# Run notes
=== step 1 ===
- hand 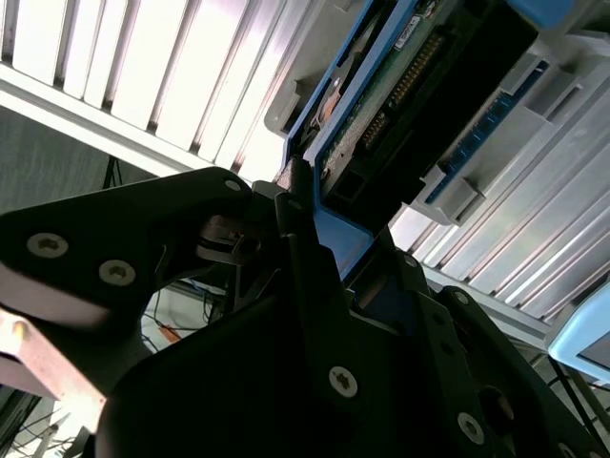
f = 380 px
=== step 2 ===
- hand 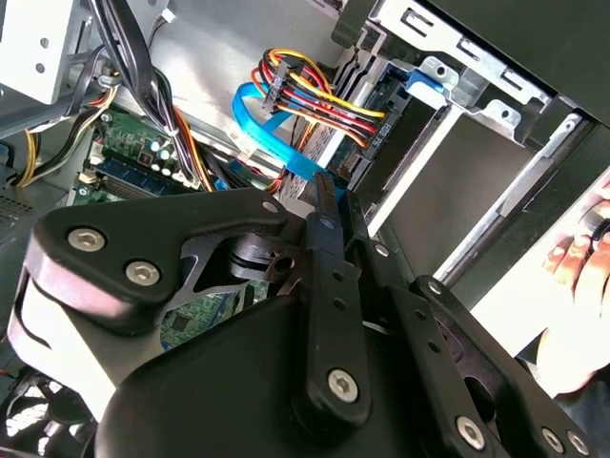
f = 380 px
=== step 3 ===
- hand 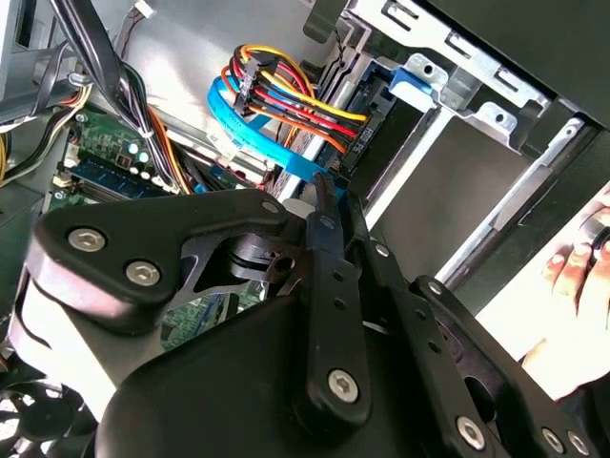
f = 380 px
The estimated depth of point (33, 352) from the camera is 81 mm.
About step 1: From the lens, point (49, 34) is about 290 mm away.
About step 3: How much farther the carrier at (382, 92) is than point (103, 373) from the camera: 84 mm.
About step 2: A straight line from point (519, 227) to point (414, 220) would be 111 mm long.
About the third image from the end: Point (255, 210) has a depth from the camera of 116 mm.
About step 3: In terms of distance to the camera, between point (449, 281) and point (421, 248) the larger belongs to point (421, 248).
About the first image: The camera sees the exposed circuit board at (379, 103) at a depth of 116 mm.
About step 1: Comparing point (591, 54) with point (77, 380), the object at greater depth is point (591, 54).
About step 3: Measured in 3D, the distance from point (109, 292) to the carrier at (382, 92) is 123 mm.
